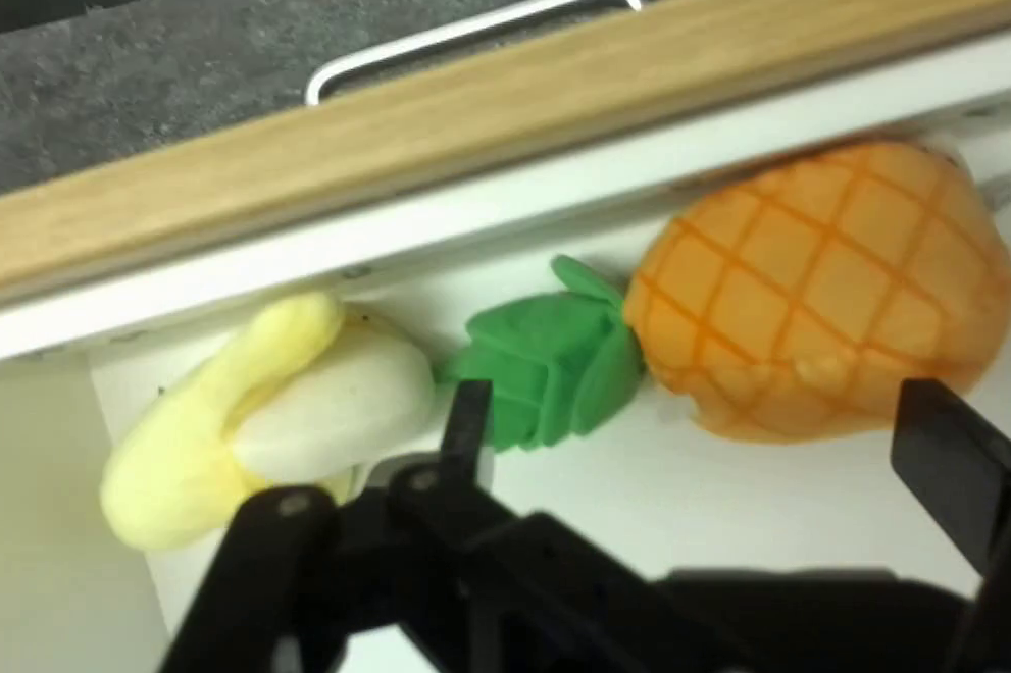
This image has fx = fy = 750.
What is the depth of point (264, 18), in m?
0.983
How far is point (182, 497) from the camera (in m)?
0.238
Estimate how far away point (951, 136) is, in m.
0.254
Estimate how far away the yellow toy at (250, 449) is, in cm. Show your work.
Actual span ≈ 11.3 cm
Edges: (134, 547), (392, 330)
Apparent span = √((392 − 134)² + (547 − 330)²) = 337 px
Distance = focal length × actual span ÷ apparent span = 750 × 11.3 ÷ 337 = 25.1 cm
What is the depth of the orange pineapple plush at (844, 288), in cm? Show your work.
Actual span ≈ 9.3 cm
Edges: (654, 375), (991, 222)
Apparent span = √((991 − 654)² + (375 − 222)²) = 370 px
Distance = focal length × actual span ÷ apparent span = 750 × 9.3 ÷ 370 = 18.9 cm
